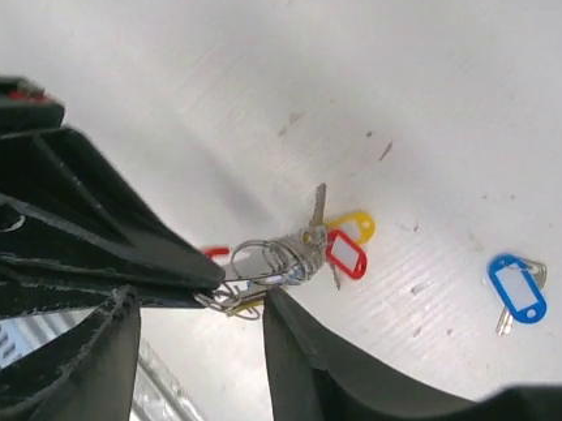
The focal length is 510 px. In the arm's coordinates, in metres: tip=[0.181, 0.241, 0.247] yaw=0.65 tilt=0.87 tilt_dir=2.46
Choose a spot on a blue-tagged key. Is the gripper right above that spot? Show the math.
Blue-tagged key: at (515, 286)
Going straight down, the gripper lands at: (221, 286)
Offset right in the image ≈ 0.147 m
Offset up in the image ≈ -0.021 m
Image right, in the arm's axes = (cos(yaw), sin(yaw)) = (cos(0.65), sin(0.65)) = (0.796, 0.605)
Image up, in the arm's axes = (-sin(yaw), cos(yaw)) = (-0.605, 0.796)
Move = offset right × image right + offset up × image up = 0.147 × (0.796, 0.605) + (-0.021) × (-0.605, 0.796) = (0.130, 0.072) m
New position = tip + move = (0.181, 0.241) + (0.130, 0.072) = (0.311, 0.313) m
Distance to move = √(0.130² + 0.072²) = 0.149 m
Lined up (within 0.02 m)? 0.149 ≥ 0.02, so no
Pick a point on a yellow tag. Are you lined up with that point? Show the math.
Yellow tag: at (359, 226)
Going straight down, the gripper lands at: (221, 286)
Offset right in the image ≈ 0.048 m
Offset up in the image ≈ 0.016 m
Image right, in the arm's axes = (cos(yaw), sin(yaw)) = (cos(0.65), sin(0.65)) = (0.796, 0.605)
Image up, in the arm's axes = (-sin(yaw), cos(yaw)) = (-0.605, 0.796)
Move = offset right × image right + offset up × image up = 0.048 × (0.796, 0.605) + 0.016 × (-0.605, 0.796) = (0.029, 0.042) m
New position = tip + move = (0.181, 0.241) + (0.029, 0.042) = (0.210, 0.283) m
Distance to move = √(0.029² + 0.042²) = 0.051 m
Lined up (within 0.02 m)? 0.051 ≥ 0.02, so no
